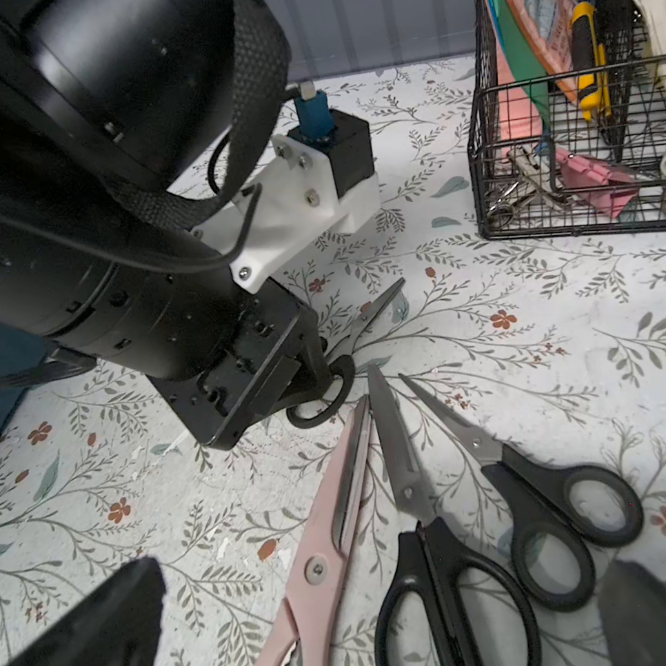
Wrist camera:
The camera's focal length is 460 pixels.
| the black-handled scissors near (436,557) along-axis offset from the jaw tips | 8.3 cm |
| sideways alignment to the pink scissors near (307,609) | left 3.8 cm |
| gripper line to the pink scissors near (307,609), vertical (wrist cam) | down 12.1 cm |
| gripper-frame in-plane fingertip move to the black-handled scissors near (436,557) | right 2.2 cm; down 9.8 cm |
